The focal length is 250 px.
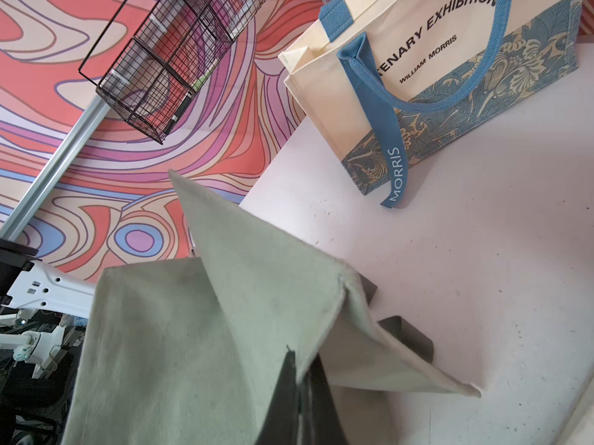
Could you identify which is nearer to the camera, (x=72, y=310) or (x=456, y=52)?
(x=456, y=52)

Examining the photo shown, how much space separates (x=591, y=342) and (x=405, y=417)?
202 mm

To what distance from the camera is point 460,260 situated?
0.336m

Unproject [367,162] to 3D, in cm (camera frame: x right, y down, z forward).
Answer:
(12.4, -9.8, 43.2)

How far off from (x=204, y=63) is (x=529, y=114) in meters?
0.616

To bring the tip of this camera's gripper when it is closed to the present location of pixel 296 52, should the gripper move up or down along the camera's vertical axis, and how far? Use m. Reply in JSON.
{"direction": "up", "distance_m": 0.271}

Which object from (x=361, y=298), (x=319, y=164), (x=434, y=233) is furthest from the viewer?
(x=319, y=164)

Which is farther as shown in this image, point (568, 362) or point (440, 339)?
point (440, 339)

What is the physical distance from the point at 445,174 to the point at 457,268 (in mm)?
151

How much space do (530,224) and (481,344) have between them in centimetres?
15.5

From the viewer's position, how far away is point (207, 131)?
26.32 inches

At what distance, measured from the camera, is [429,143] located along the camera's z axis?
41.6 cm

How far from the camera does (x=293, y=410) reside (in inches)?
2.60

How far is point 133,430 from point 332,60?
37.5cm

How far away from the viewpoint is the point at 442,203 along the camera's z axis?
38.5 centimetres

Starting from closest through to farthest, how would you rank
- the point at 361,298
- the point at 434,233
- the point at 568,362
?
the point at 361,298 < the point at 568,362 < the point at 434,233

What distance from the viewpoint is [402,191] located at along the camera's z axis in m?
0.414

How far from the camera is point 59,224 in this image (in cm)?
60.7

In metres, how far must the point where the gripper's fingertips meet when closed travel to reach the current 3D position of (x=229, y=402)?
0.084

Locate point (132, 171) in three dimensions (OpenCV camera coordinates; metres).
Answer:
(-0.405, -0.117, 0.631)

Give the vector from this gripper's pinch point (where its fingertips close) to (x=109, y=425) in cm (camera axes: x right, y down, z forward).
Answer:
(-11.2, 5.9, 5.3)

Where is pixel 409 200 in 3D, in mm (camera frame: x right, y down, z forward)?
(193, -36, 421)

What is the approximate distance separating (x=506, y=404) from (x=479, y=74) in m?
0.364

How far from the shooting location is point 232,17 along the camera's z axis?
1.752 ft

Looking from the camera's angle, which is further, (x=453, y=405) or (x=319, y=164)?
(x=319, y=164)

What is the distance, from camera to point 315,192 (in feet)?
1.882

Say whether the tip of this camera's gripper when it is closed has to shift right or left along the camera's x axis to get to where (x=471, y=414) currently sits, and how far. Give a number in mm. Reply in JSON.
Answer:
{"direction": "right", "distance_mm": 187}
